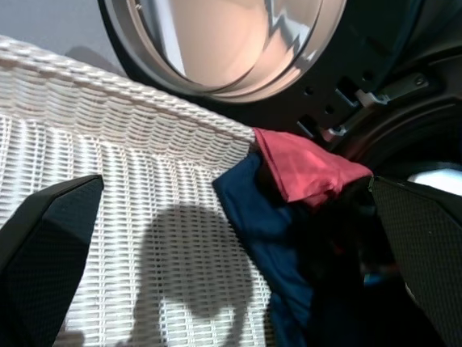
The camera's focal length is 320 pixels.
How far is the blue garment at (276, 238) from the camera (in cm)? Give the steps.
Actual span ≈ 18.3 cm
Edges: (244, 159), (309, 320)
Span in the image = √((309 − 244)² + (320 − 159)²) = 174 px
Distance from the camera = focal length × actual span ÷ span in the image = 320 × 18.3 ÷ 174 = 33.7 cm
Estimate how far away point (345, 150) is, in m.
0.413
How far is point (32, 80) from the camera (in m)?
0.249
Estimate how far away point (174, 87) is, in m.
0.411
